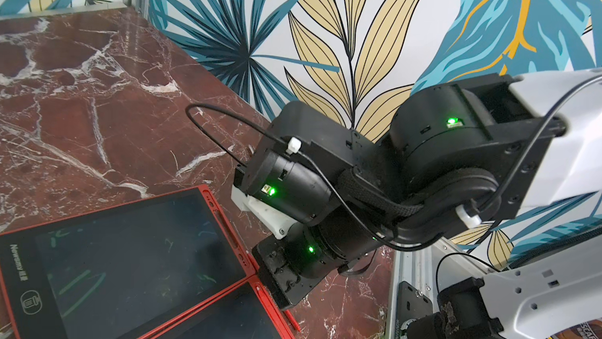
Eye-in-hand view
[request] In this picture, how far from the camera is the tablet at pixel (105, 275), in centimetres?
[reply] 27.2 cm
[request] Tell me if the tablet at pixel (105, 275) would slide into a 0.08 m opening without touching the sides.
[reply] nope
